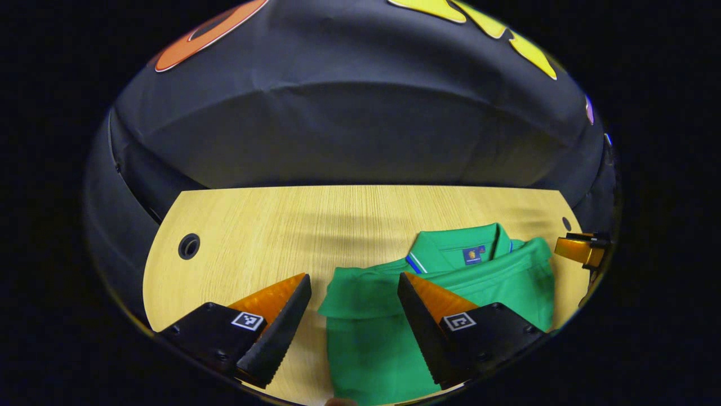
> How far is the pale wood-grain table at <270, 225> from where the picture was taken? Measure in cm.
It's roughly 23.6cm from the lens.
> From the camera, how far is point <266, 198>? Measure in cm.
About 26.8cm from the camera.
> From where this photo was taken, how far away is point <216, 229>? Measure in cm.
23.1cm.
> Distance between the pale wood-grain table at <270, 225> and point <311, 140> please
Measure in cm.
Roughly 14.6cm.
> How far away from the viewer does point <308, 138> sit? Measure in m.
The depth is 0.214m.
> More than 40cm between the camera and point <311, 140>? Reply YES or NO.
NO
